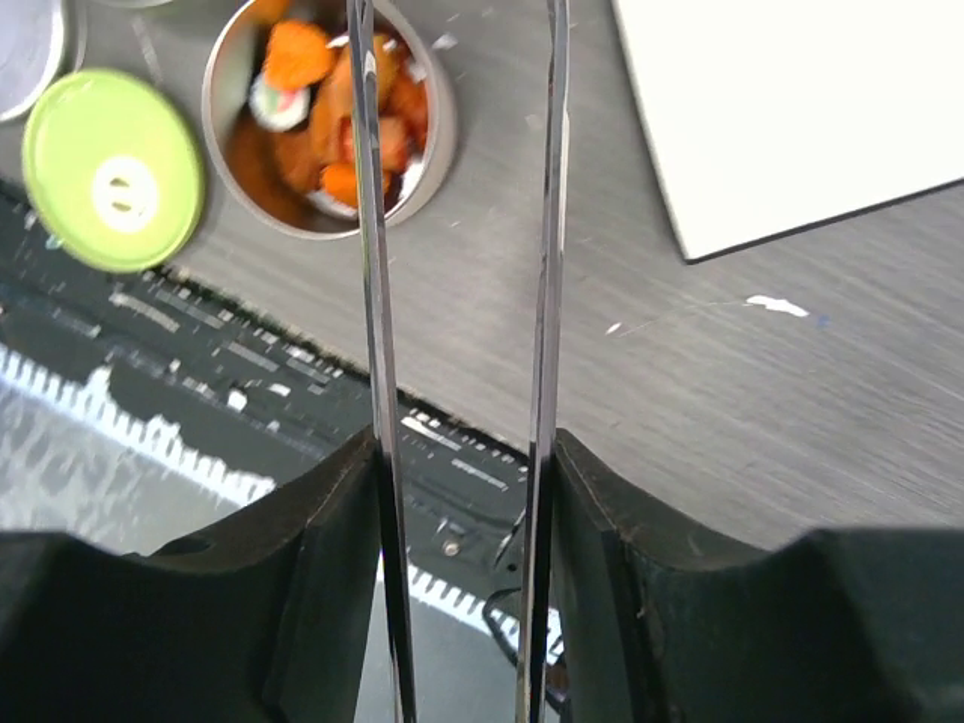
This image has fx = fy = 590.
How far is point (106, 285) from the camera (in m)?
0.390
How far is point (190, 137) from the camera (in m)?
0.345
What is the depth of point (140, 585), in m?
0.044
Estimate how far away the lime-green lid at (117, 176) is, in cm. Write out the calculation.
Actual size ≈ 11.5 cm
Edges: (48, 90), (176, 250)
Size in pixels = sqrt((176 - 48)^2 + (250 - 90)^2) = 205 px
Depth = focal length * actual size / size in pixels = 590 * 11.5 / 205 = 33.1 cm
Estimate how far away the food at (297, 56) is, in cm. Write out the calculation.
Actual size ≈ 3.2 cm
Edges: (266, 51), (333, 63)
Size in pixels = sqrt((333 - 266)^2 + (63 - 51)^2) = 68 px
Depth = focal length * actual size / size in pixels = 590 * 3.2 / 68 = 27.8 cm
